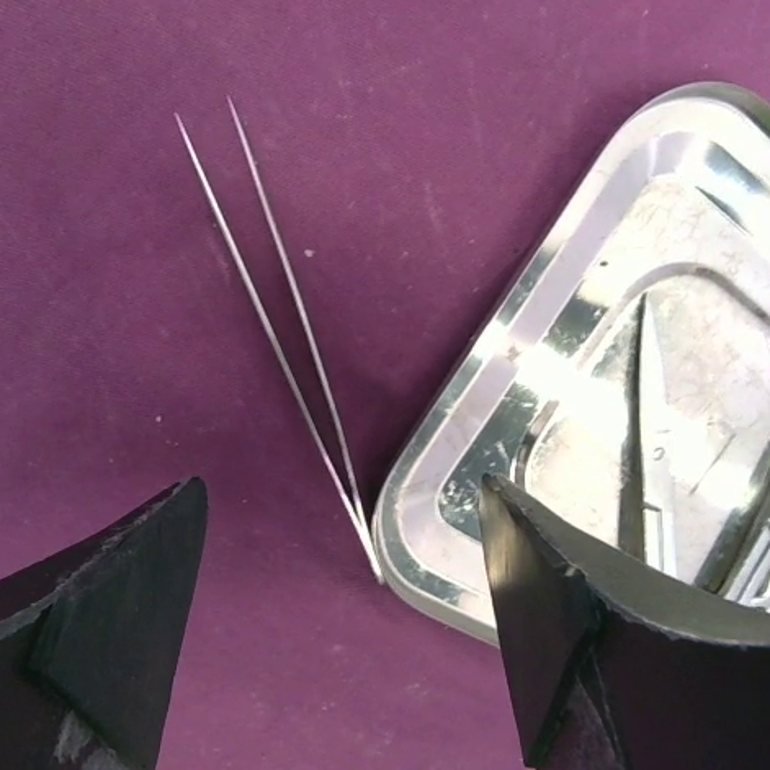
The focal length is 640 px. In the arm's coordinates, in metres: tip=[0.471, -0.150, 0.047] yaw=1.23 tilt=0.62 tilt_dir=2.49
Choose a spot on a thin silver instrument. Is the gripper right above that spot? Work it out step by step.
Thin silver instrument: pixel (347, 491)
Going straight down, the gripper lands at: (326, 449)
Gap right in the picture ~ 0.006 m
Gap up in the picture ~ -0.013 m
Picture right, in the arm's axes = (cos(yaw), sin(yaw)) = (cos(1.23), sin(1.23)) = (0.334, 0.942)
Picture up, in the arm's axes = (-sin(yaw), cos(yaw)) = (-0.942, 0.334)
Move = gap right * picture right + gap up * picture up = 0.006 * (0.334, 0.942) + (-0.013) * (-0.942, 0.334) = (0.014, 0.001) m
New position = tip + move = (0.471, -0.150) + (0.014, 0.001) = (0.485, -0.149) m
Length of the move = sqrt(0.014**2 + 0.001**2) = 0.014 m
Lined up (within 0.02 m)? 0.014 < 0.02, so yes
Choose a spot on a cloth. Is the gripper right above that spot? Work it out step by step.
Cloth: pixel (58, 352)
Going straight down, the gripper lands at: (326, 449)
Gap right in the picture ~ -0.064 m
Gap up in the picture ~ 0.029 m
Picture right, in the arm's axes = (cos(yaw), sin(yaw)) = (cos(1.23), sin(1.23)) = (0.334, 0.942)
Picture up, in the arm's axes = (-sin(yaw), cos(yaw)) = (-0.942, 0.334)
Move = gap right * picture right + gap up * picture up = -0.064 * (0.334, 0.942) + 0.029 * (-0.942, 0.334) = (-0.049, -0.051) m
New position = tip + move = (0.471, -0.150) + (-0.049, -0.051) = (0.422, -0.201) m
Length of the move = sqrt((-0.049)**2 + (-0.051)**2) = 0.071 m
Lined up (within 0.02 m)? 0.071 >= 0.02, so no
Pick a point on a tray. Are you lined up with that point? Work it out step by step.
Tray: pixel (707, 210)
Going straight down, the gripper lands at: (326, 449)
Gap right in the picture ~ 0.110 m
Gap up in the picture ~ 0.064 m
Picture right, in the arm's axes = (cos(yaw), sin(yaw)) = (cos(1.23), sin(1.23)) = (0.334, 0.942)
Picture up, in the arm's axes = (-sin(yaw), cos(yaw)) = (-0.942, 0.334)
Move = gap right * picture right + gap up * picture up = 0.110 * (0.334, 0.942) + 0.064 * (-0.942, 0.334) = (-0.024, 0.125) m
New position = tip + move = (0.471, -0.150) + (-0.024, 0.125) = (0.447, -0.025) m
Length of the move = sqrt((-0.024)**2 + 0.125**2) = 0.127 m
Lined up (within 0.02 m)? 0.127 >= 0.02, so no
